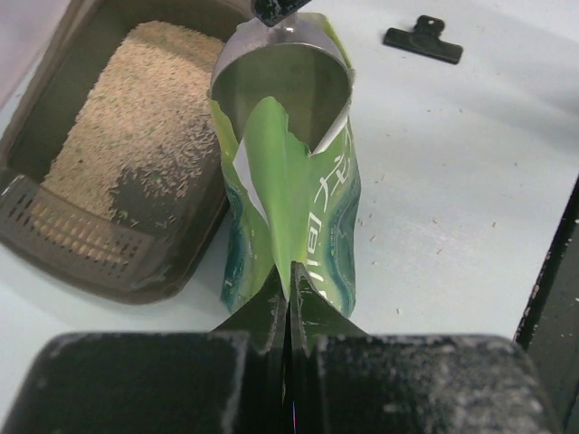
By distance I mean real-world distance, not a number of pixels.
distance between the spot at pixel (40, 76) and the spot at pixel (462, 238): 0.509 m
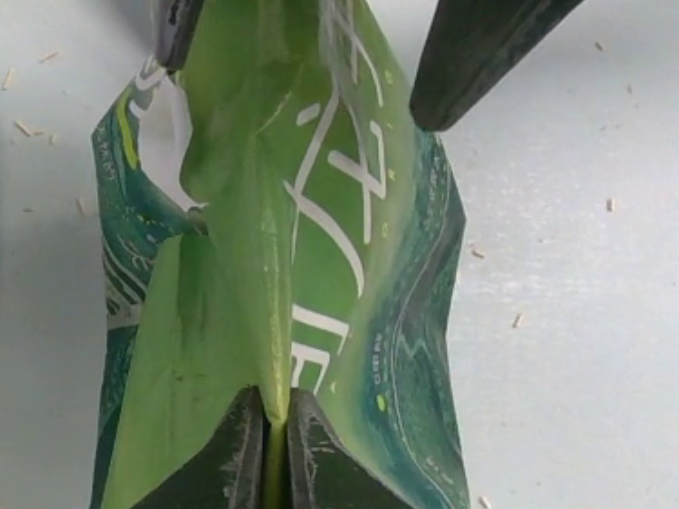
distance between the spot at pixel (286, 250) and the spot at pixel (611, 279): 0.251 m
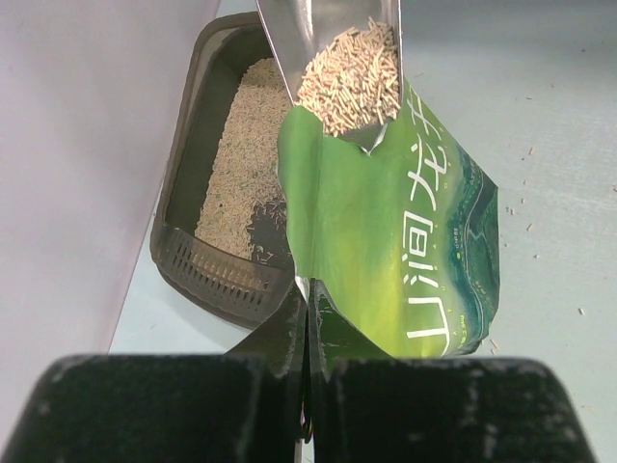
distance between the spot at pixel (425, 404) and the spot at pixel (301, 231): 0.107 m
